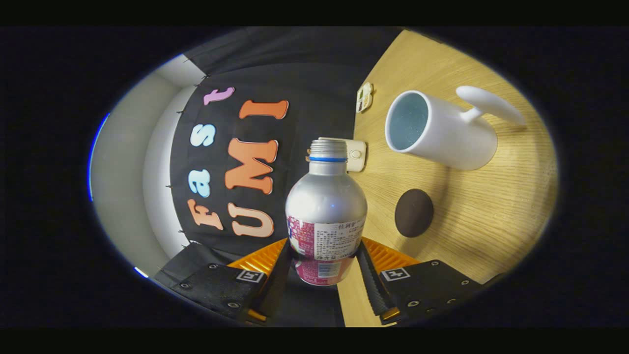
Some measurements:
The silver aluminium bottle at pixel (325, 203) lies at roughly 9.8 cm from the camera.
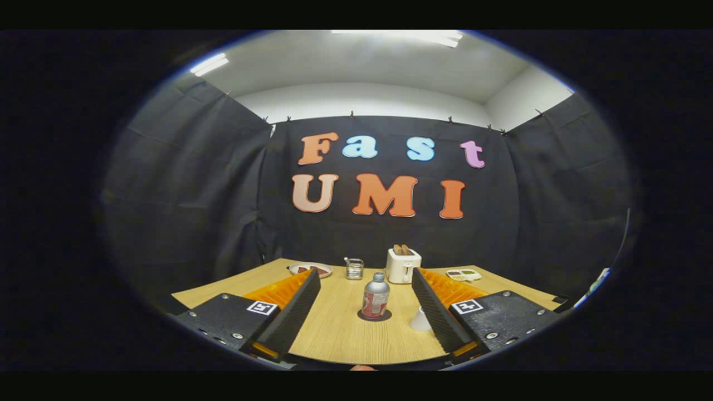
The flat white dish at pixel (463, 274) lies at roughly 73.7 cm from the camera.
